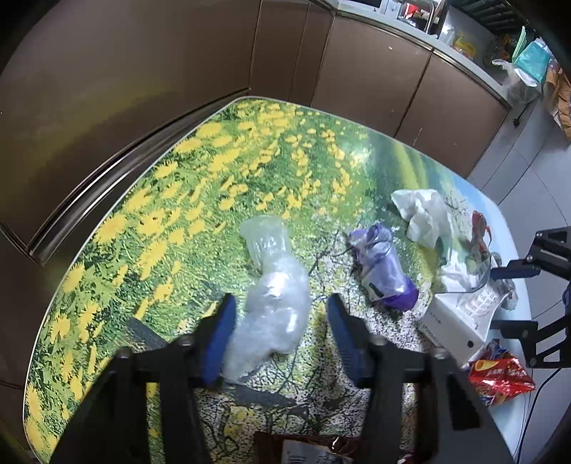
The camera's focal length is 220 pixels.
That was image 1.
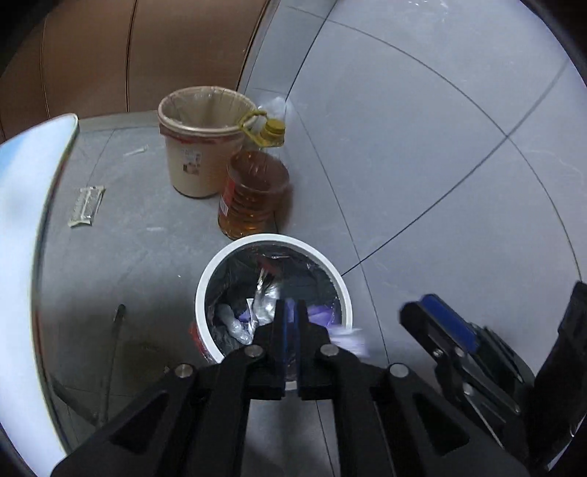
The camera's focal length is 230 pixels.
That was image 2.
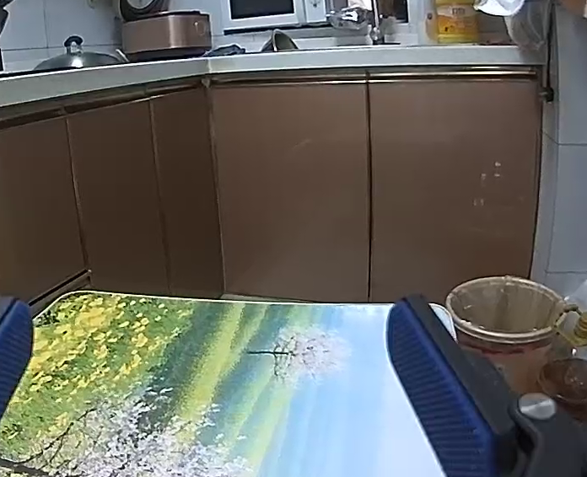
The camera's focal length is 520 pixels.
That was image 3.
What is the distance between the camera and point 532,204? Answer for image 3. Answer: Approximately 1262 millimetres
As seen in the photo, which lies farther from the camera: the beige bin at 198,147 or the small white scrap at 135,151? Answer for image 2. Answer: The small white scrap
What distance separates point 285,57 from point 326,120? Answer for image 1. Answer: Approximately 421 millimetres
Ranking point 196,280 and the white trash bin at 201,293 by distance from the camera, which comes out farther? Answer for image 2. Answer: Point 196,280
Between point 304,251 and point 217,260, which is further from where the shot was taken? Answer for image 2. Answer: Point 304,251
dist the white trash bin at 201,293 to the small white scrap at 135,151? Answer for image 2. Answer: Approximately 739 millimetres
